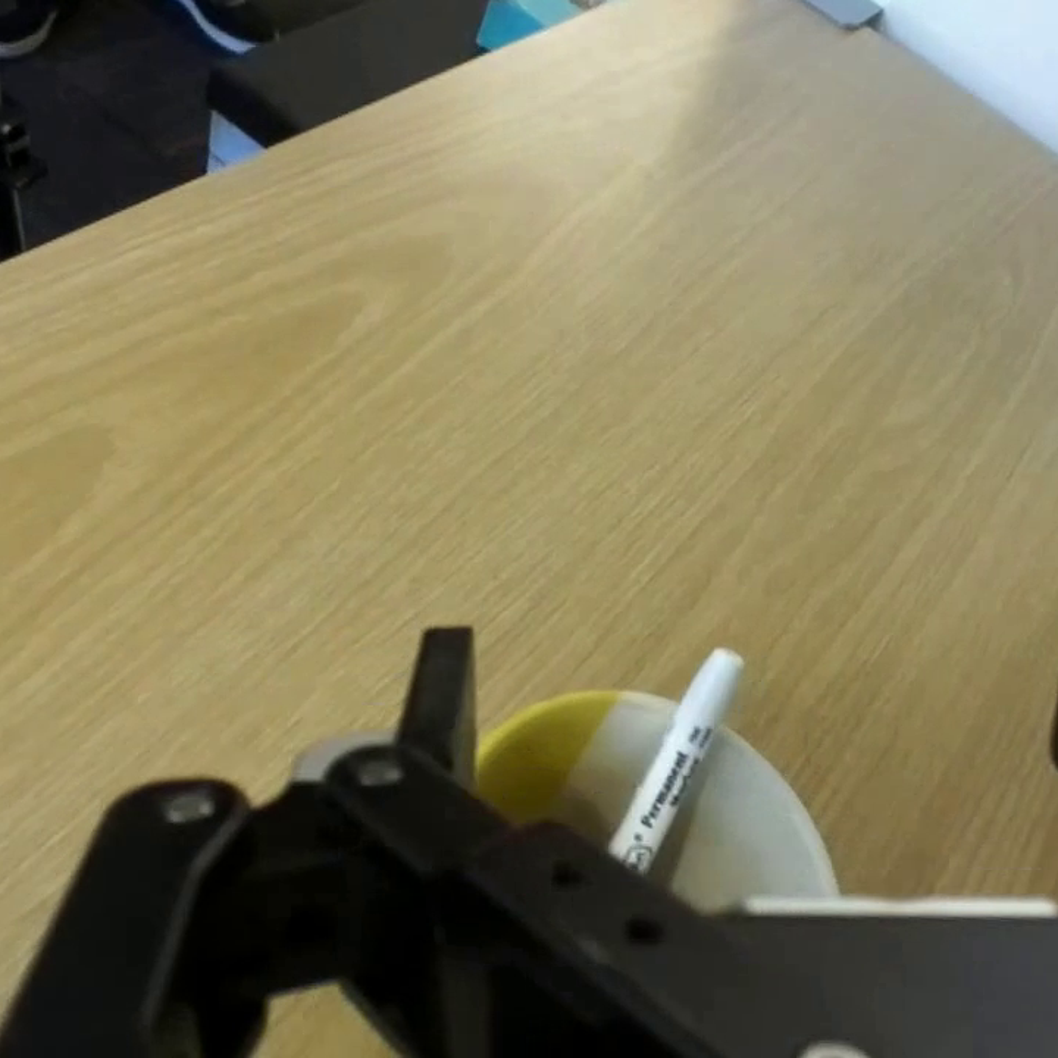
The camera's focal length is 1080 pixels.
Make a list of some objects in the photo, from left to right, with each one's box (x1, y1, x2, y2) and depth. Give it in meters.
yellow and white bowl: [476, 691, 839, 913]; 0.274 m
white permanent marker: [608, 648, 744, 873]; 0.273 m

